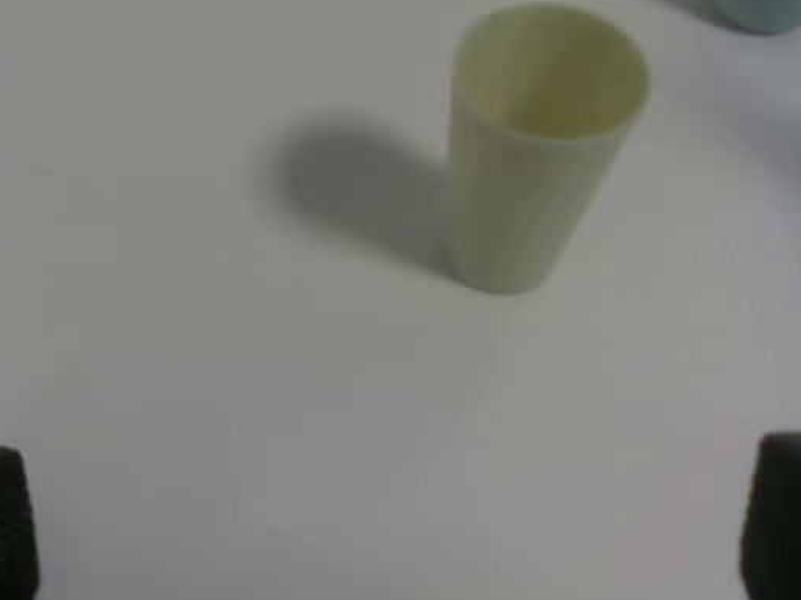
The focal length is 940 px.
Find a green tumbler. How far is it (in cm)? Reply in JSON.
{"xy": [542, 148], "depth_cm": 29.3}
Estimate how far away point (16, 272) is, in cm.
37.1
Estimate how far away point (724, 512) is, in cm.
32.0
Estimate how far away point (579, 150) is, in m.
0.294
